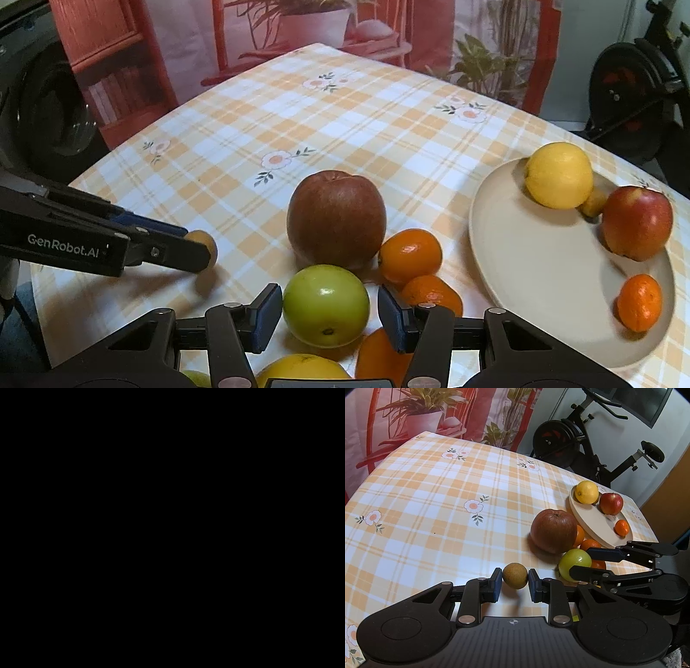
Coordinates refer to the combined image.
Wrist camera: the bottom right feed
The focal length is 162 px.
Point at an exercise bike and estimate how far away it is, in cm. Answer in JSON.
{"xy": [582, 442], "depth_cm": 107.7}
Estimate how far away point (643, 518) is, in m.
0.50
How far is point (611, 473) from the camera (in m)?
1.03
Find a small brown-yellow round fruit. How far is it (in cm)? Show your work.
Position in the image: (515, 576)
Opposite edges: (515, 562), (515, 589)
Size in pixels = 589 - 562 = 27 px
Physical size ≈ 2.7 cm
Depth = focal length * physical size / size in pixels = 162 * 2.7 / 27 = 16.2 cm
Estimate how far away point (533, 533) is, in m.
0.22
